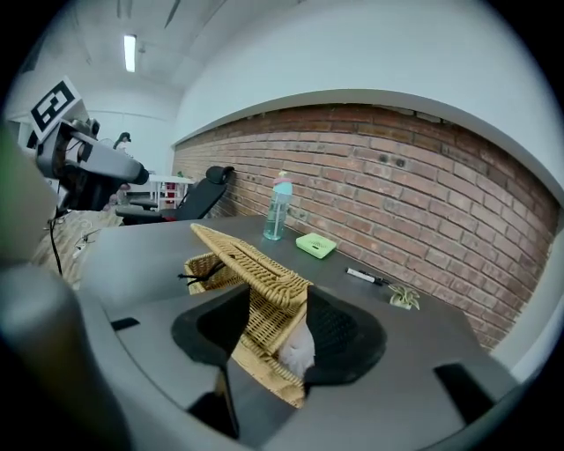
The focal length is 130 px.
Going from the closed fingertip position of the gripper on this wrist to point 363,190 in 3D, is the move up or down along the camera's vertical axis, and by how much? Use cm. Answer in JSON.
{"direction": "up", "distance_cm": 18.7}

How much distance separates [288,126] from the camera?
69.6 cm

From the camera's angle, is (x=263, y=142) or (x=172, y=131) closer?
(x=263, y=142)

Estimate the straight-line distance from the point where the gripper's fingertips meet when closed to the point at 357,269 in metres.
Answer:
0.48

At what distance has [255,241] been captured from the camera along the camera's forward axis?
0.51 meters

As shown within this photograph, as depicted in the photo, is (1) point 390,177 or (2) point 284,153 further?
(2) point 284,153

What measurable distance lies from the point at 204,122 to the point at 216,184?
930 mm

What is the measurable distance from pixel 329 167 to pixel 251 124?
73.7cm

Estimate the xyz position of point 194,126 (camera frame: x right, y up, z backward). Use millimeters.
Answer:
(-1184, 1297, -1381)

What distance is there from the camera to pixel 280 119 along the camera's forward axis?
0.72 metres

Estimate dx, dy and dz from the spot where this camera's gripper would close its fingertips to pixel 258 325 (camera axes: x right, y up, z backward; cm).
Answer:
(-3.4, -13.0, -9.2)

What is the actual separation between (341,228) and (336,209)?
0.09m

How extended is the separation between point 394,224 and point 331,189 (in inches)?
12.20

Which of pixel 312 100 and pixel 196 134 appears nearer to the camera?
pixel 312 100

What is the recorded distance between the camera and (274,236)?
551 mm

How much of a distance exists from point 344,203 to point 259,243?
1.338 feet

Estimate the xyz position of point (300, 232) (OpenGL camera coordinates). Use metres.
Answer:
(0.099, -0.055, -0.717)

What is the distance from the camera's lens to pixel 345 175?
0.55 metres

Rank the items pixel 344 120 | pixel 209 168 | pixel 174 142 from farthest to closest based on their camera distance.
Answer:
pixel 174 142, pixel 209 168, pixel 344 120

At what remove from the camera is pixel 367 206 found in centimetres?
50.6

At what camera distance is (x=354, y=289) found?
1.151ft

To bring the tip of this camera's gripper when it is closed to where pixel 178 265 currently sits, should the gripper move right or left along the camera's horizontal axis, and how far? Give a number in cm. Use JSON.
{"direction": "left", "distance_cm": 25.4}

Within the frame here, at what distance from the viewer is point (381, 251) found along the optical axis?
0.48 m

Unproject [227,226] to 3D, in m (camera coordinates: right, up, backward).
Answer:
(-0.241, -0.022, -0.571)

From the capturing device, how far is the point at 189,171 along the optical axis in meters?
1.88

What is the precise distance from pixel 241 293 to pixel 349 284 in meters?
0.41

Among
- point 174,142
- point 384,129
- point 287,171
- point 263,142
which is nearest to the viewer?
point 384,129
